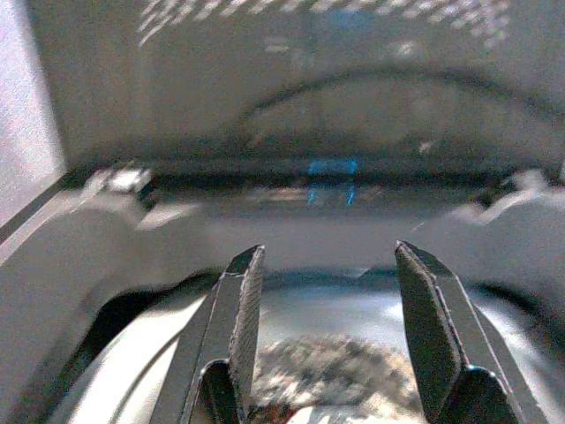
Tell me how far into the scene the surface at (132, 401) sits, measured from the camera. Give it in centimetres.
29.6 centimetres
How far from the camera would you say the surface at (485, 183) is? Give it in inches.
13.2 inches
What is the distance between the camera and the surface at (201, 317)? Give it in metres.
0.078 metres
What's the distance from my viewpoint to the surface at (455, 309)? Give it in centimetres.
7.6 centimetres
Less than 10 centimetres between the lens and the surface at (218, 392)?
yes
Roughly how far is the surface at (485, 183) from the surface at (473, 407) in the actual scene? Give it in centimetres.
31.3 centimetres
